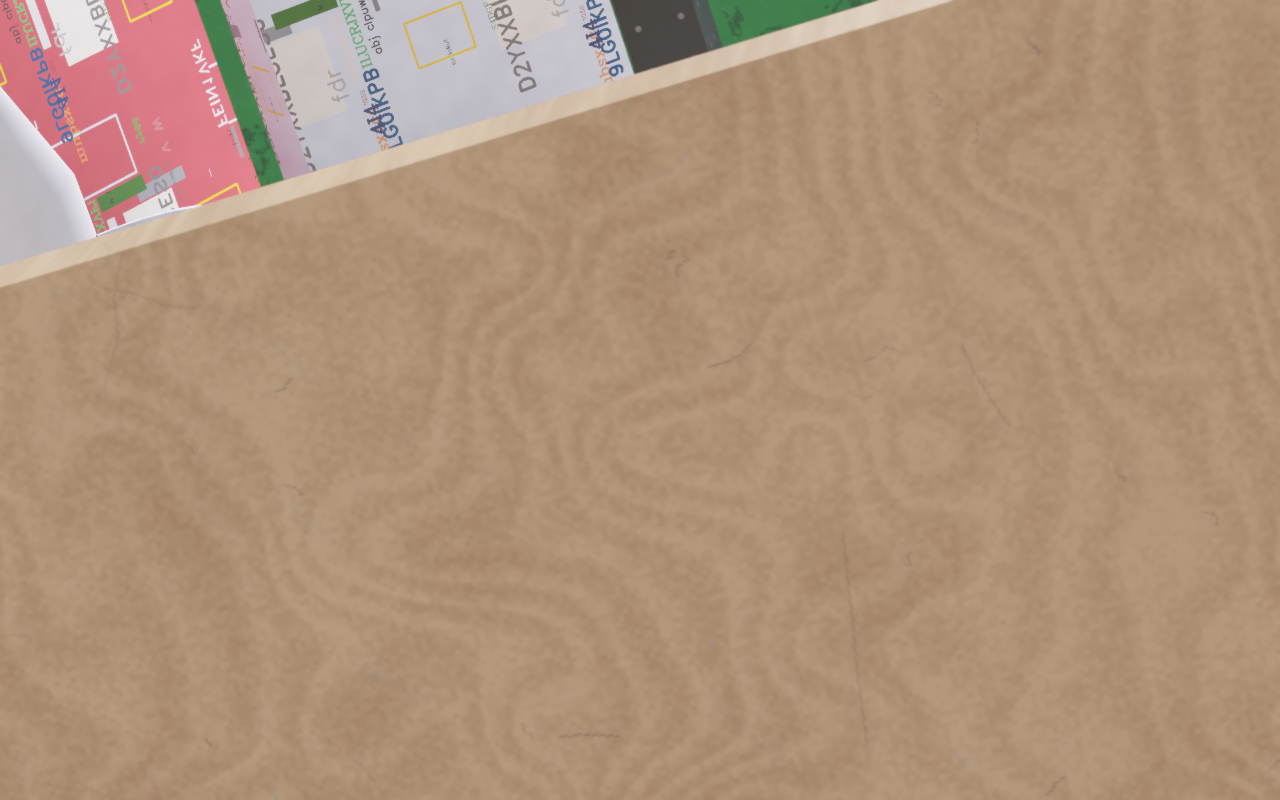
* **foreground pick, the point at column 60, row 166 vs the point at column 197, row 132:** point at column 60, row 166
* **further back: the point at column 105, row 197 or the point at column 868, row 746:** point at column 105, row 197
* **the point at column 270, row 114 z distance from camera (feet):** 6
